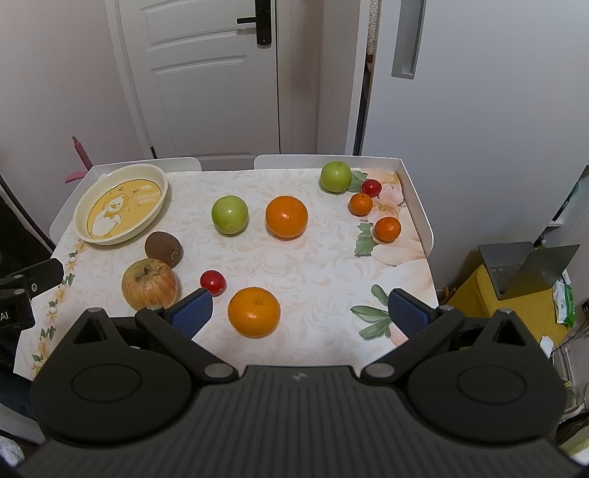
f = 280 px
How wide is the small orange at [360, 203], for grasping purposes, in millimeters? 37 mm
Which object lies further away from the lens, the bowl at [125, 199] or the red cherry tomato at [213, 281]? the bowl
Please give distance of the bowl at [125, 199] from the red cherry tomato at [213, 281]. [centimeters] 28.1 cm
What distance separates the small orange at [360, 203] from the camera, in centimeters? 41.7 cm
